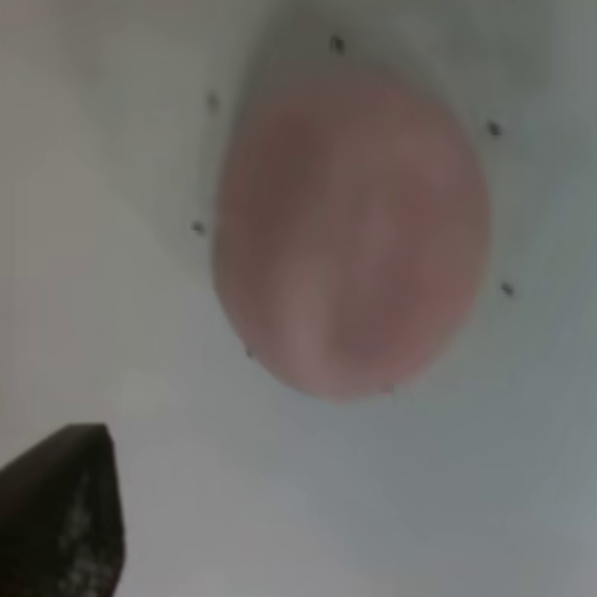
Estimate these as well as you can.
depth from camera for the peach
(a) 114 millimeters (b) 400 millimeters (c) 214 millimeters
c
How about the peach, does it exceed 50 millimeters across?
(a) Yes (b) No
a
